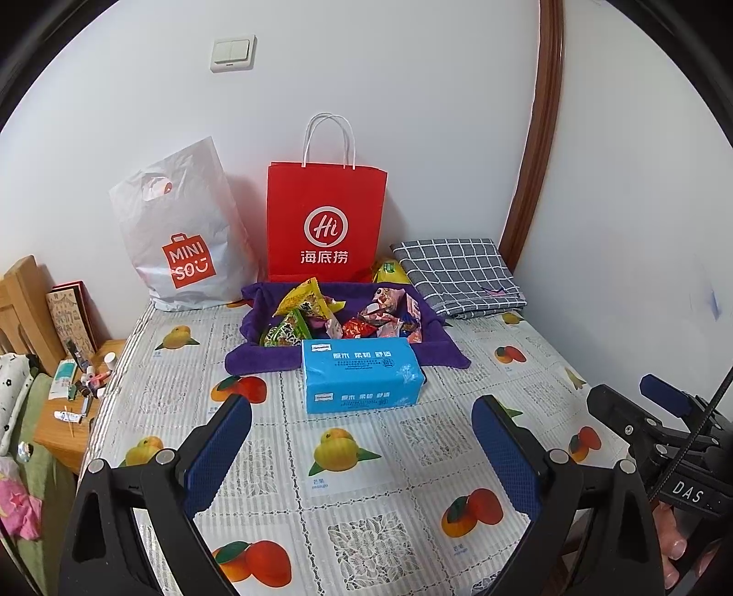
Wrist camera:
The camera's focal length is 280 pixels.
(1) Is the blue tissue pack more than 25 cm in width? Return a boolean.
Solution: false
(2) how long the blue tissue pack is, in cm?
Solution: Approximately 15.2 cm.
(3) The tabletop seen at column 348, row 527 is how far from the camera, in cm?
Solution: Somewhere near 23.0 cm.
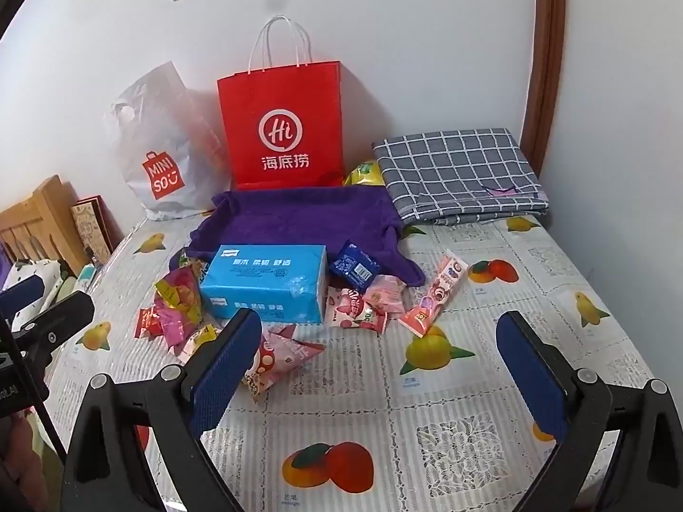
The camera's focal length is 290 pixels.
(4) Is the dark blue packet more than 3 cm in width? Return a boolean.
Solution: true
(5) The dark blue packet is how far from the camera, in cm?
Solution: Somewhere near 37.3 cm.
